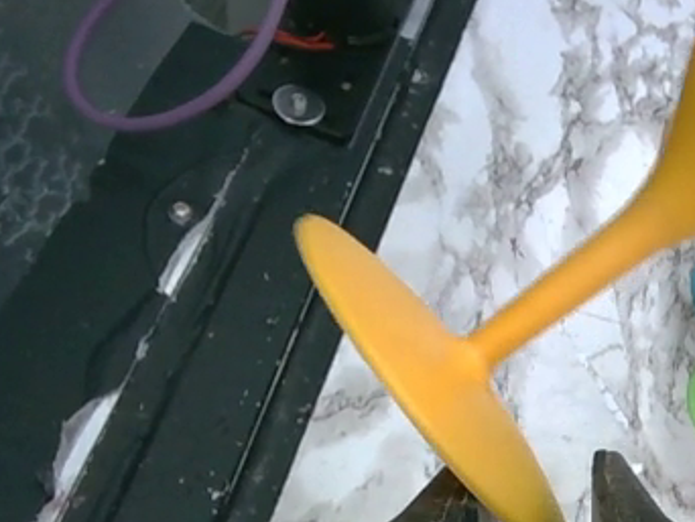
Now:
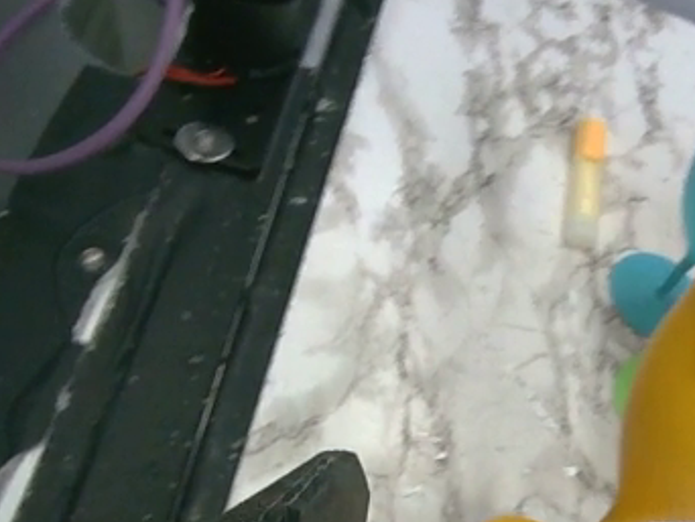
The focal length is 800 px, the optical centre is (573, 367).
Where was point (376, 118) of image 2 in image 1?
[470, 94]
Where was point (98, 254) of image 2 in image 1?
[187, 209]
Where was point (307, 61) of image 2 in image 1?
[406, 32]
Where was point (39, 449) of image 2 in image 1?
[115, 396]
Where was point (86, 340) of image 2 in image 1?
[169, 292]
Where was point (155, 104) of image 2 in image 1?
[259, 67]
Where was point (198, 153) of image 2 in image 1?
[291, 116]
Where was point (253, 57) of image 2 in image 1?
[352, 24]
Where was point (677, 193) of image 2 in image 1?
out of view
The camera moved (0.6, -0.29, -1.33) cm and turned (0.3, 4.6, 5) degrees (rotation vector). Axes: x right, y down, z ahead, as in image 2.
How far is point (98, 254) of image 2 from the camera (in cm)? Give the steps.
In image 1: (187, 209)
Lens distortion: small
Without the rotation = (187, 209) rotated by (-0.3, -4.6, -5) degrees = (92, 245)
Shift in y = 245 - 254 = -9 px, too small to triangulate
Depth by eye ~ 41.8 cm
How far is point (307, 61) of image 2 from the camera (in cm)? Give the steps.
In image 1: (406, 32)
Lens distortion: small
Without the rotation = (406, 32) rotated by (-0.3, -4.6, -5) degrees = (309, 49)
Shift in y = 49 - 61 = -12 px
Pixels from centre = 49 - 367 = -318 px
Depth = (focal length * move down - pixels from centre * move ahead) / shift = (800 * (-0.29) - (-318) * (-1.33)) / (-12) = (-232 - 422.94) / (-12) = -654.94 / (-12) = 54.6 cm
